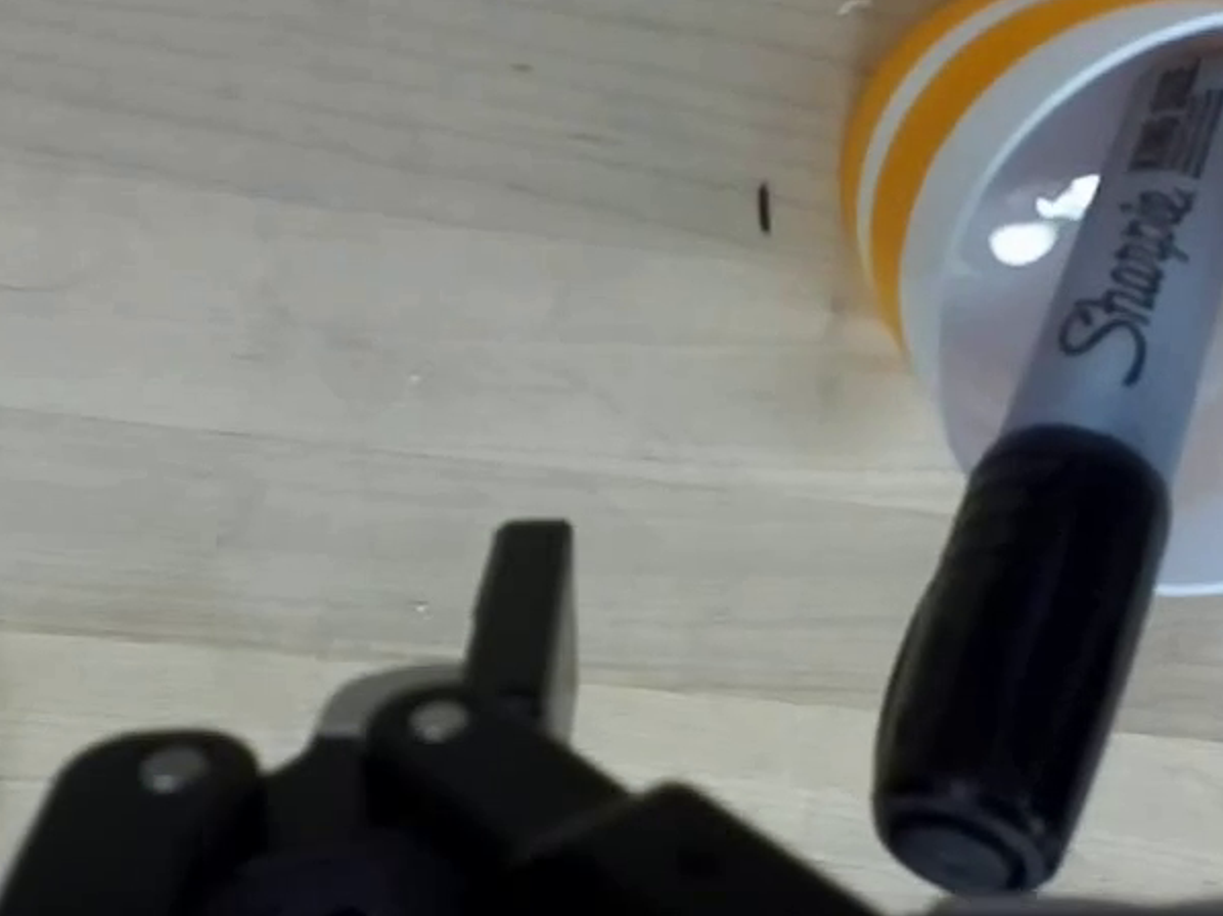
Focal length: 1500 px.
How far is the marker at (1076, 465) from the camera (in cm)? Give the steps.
Real span ≈ 2.0 cm
Endpoints: (999, 440), (1172, 497)
Span in the image = √((1172 − 999)² + (497 − 440)²) = 182 px
Depth = focal length × real span / span in the image = 1500 × 2.0 / 182 = 16.5 cm
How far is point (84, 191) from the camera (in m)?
0.241
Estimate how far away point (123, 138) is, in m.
0.238
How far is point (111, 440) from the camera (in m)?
0.256
